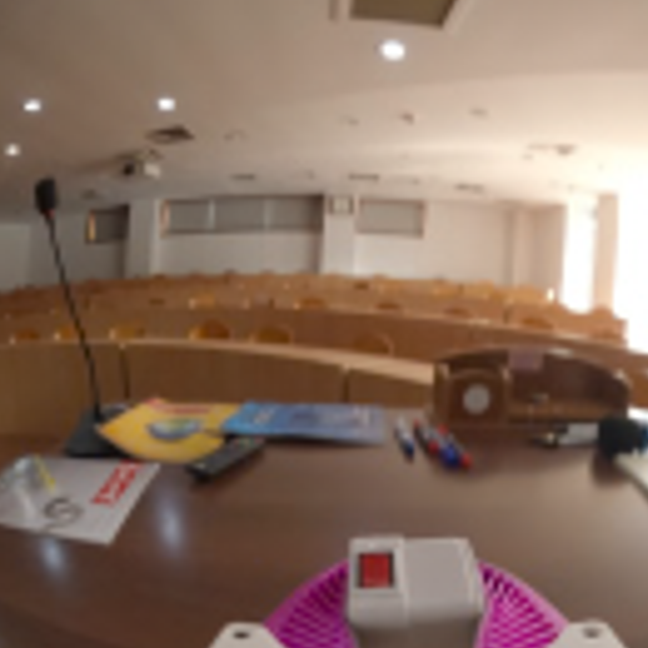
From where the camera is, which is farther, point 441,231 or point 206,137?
point 441,231

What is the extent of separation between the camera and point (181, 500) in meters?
0.50

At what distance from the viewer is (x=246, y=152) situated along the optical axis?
180.39 inches

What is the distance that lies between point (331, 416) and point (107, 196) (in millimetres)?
7085

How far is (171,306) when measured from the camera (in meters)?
4.18

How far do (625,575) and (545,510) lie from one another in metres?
0.15

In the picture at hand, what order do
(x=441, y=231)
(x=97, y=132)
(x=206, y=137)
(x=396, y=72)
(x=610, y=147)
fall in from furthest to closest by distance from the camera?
(x=441, y=231) > (x=206, y=137) > (x=97, y=132) > (x=610, y=147) > (x=396, y=72)

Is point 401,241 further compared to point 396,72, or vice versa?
point 401,241

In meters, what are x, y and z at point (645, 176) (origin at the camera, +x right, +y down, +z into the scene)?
(3.243, -1.763, 3.522)

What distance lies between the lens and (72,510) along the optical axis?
1.457 feet

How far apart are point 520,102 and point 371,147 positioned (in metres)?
1.98

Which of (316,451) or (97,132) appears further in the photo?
(97,132)

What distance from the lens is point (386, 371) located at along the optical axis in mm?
2124

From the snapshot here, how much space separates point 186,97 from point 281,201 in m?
4.61

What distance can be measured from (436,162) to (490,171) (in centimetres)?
69.9

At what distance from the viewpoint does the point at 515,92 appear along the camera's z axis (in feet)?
7.98

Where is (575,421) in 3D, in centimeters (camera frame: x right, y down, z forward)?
(48.5, 17.9, 73.1)

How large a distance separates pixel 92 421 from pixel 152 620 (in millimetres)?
482

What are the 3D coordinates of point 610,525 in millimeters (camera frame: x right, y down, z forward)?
(331, 231, 390)

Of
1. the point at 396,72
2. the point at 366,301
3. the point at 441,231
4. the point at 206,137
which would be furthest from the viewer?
the point at 441,231

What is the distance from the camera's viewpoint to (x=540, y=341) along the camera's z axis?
8.934 feet

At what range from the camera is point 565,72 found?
6.368ft

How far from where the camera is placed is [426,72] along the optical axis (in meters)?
2.39
